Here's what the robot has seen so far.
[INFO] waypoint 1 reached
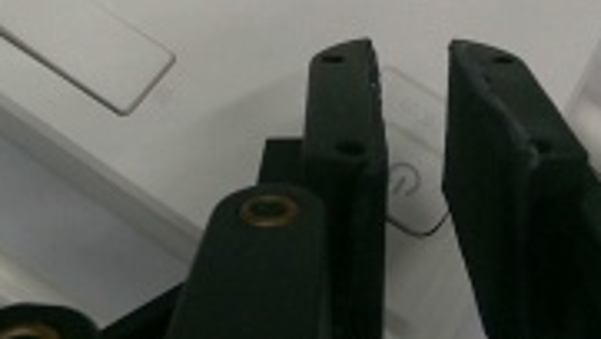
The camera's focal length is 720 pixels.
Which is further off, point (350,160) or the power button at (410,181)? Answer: power button at (410,181)
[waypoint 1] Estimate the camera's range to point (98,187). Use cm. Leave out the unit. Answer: 12.7
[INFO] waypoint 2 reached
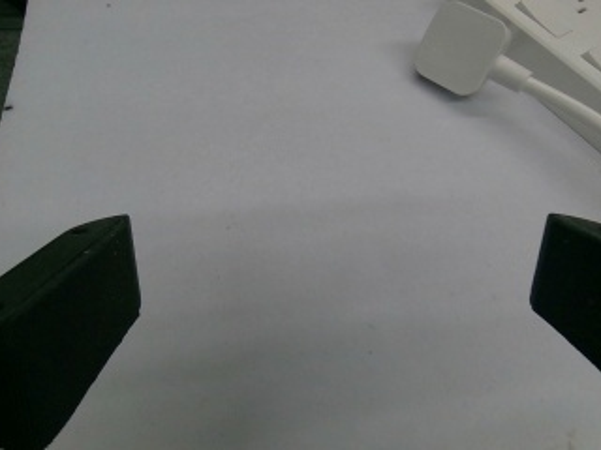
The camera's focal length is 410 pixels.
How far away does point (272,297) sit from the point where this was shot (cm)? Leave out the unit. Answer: 15.4
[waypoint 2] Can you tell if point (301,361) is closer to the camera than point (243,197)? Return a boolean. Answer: true
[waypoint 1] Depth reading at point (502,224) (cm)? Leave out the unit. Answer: 8.0
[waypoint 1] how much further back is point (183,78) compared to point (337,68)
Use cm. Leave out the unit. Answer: 2.8
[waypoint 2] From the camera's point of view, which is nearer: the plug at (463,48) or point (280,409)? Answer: point (280,409)
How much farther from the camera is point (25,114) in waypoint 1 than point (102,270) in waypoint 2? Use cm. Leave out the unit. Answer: 4.4
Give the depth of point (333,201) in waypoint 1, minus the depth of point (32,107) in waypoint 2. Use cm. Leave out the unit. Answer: -10.7
